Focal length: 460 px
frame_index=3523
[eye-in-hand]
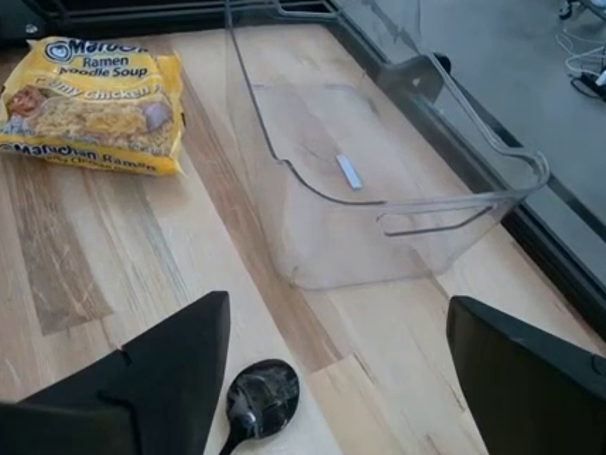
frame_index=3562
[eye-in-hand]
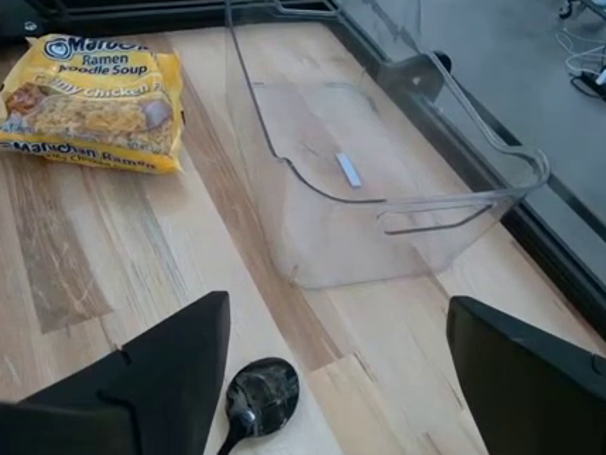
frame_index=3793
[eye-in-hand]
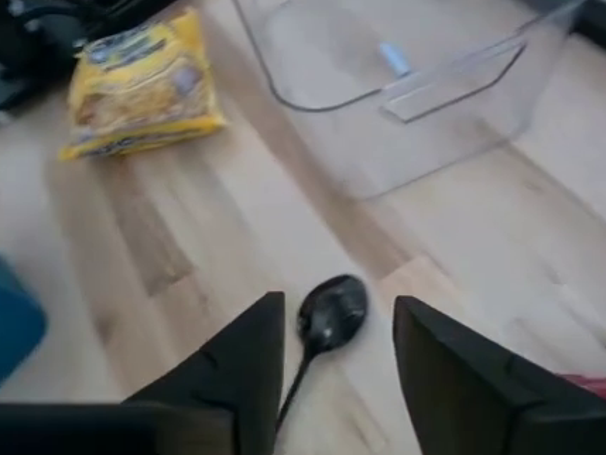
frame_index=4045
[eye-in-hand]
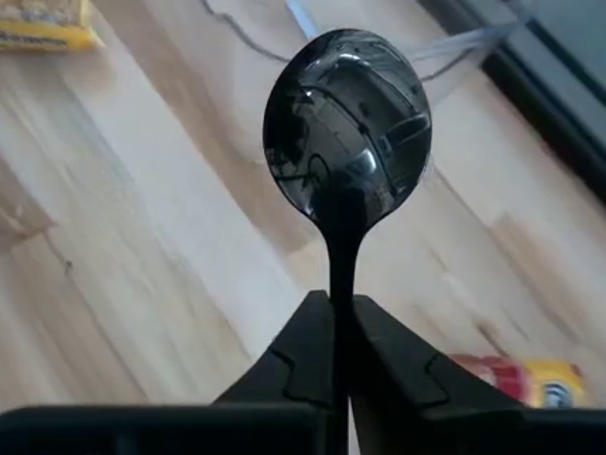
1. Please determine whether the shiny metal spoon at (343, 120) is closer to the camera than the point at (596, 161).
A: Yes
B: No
A
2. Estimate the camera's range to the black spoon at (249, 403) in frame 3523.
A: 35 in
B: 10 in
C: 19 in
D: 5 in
B
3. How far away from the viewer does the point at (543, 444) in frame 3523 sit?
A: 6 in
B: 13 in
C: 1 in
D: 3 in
D
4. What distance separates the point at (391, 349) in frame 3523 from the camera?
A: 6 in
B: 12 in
B
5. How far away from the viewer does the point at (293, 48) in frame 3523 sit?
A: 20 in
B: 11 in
A
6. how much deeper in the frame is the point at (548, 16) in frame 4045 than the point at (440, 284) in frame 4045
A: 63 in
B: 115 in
A
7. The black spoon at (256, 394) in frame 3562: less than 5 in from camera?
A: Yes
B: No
B
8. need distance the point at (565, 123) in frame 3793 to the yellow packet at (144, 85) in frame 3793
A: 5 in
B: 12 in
B
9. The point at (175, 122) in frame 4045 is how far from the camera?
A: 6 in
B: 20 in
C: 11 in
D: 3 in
C
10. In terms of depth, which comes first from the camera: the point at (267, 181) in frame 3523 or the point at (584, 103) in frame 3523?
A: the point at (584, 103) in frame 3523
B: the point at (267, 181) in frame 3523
B
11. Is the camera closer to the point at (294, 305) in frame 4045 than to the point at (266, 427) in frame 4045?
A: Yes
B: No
B
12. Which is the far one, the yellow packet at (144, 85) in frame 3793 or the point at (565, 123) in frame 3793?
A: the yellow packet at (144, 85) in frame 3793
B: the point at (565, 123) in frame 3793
A
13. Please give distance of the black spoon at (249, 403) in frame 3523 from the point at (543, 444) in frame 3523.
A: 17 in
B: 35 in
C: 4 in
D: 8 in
D
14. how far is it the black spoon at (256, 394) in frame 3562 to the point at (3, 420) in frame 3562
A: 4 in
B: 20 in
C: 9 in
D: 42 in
C
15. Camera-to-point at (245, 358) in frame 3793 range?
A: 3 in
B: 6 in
A
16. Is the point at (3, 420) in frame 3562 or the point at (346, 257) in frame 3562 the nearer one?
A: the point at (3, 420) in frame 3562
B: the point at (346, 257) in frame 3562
A
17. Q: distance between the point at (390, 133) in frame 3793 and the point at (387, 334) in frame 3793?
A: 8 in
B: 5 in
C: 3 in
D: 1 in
B
